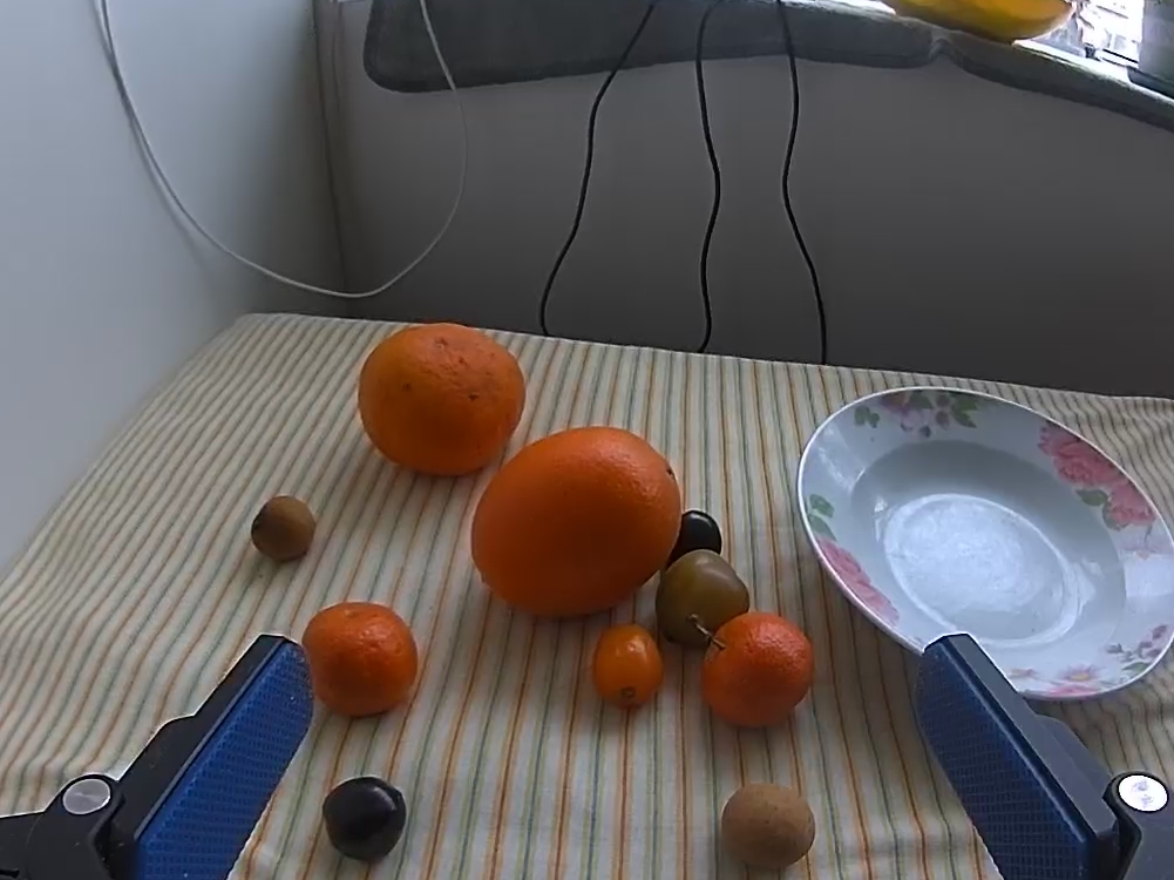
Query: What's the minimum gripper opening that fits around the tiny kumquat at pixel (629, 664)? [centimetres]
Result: About 2.4 cm, judging by the image.
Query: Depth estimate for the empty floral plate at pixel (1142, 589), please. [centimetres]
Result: 23.9 cm or so.
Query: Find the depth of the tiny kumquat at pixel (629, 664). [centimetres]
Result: Around 22.5 cm.
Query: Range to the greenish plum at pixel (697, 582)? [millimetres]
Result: Depth: 245 mm.
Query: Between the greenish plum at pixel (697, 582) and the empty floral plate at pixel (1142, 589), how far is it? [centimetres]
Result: Around 19.4 cm.
